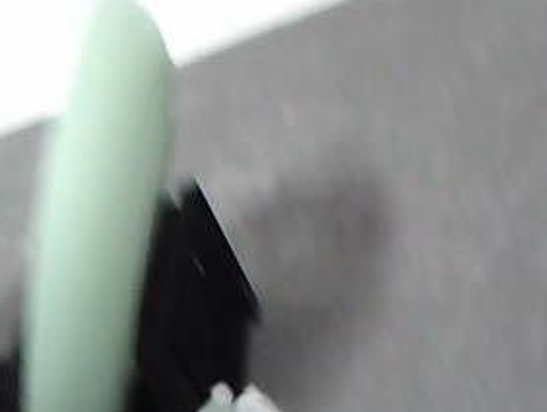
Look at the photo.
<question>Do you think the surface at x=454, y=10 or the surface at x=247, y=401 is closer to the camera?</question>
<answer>The surface at x=247, y=401.</answer>
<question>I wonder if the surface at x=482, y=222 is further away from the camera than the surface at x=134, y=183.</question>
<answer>Yep.</answer>
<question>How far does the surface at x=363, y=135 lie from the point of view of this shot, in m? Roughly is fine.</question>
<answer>0.55 m.</answer>
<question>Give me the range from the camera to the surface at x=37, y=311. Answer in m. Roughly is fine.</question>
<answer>0.26 m.</answer>
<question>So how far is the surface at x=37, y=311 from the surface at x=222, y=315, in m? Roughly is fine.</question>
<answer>0.15 m.</answer>
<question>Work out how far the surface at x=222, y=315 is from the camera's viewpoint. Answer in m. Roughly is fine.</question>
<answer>0.40 m.</answer>
